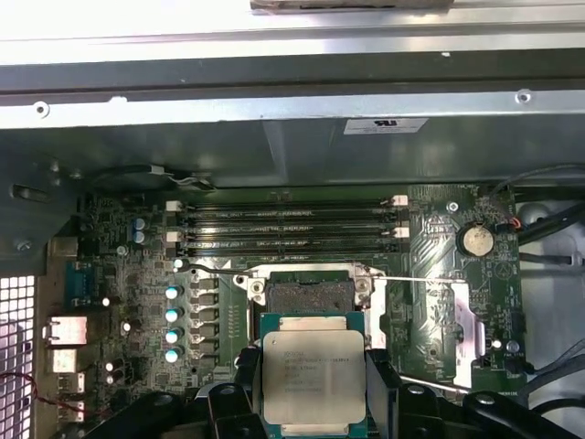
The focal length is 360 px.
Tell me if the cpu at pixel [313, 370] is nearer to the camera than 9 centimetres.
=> Nope
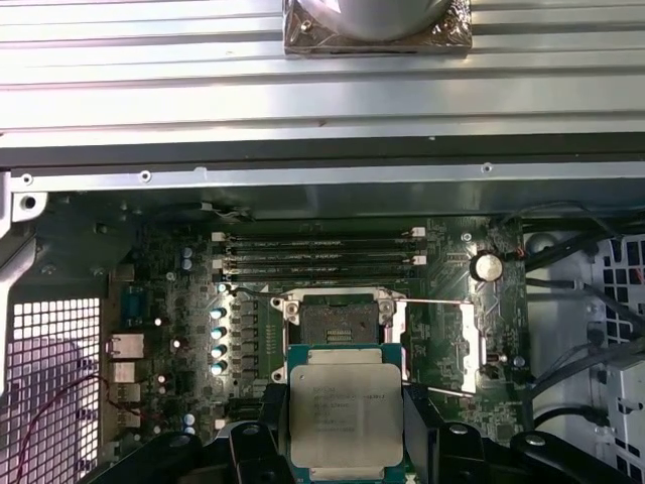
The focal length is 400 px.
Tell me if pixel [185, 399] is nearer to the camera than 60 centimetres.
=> Yep
